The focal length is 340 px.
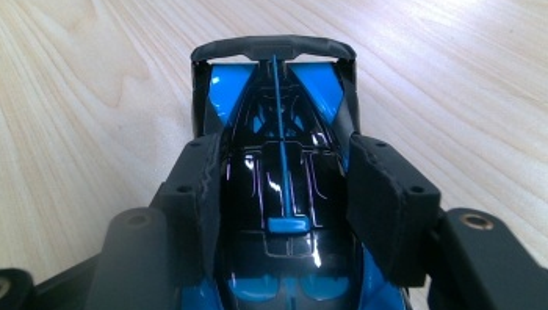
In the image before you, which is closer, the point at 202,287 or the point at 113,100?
the point at 202,287

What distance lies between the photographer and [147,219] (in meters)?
0.07

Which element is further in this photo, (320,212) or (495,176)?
(495,176)

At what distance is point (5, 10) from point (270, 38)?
0.654ft

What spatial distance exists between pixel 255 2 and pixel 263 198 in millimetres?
176

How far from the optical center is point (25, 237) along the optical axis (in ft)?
0.41

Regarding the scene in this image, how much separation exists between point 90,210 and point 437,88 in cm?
17.3

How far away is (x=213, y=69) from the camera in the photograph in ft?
0.43

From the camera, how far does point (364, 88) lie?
0.580ft

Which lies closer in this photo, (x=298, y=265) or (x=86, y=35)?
(x=298, y=265)

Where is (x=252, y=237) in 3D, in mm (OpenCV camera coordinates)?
(-5, 20, 85)

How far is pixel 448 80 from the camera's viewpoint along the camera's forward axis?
7.16 inches

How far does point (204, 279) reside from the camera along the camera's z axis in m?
0.07

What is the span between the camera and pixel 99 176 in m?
0.14

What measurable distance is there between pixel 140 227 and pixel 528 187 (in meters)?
0.15

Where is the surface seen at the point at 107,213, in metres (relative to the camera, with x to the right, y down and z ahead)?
(-0.066, 0.023, 0.131)

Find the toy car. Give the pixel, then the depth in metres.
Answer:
[279, 151], 0.096 metres

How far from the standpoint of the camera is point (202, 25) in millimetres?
207
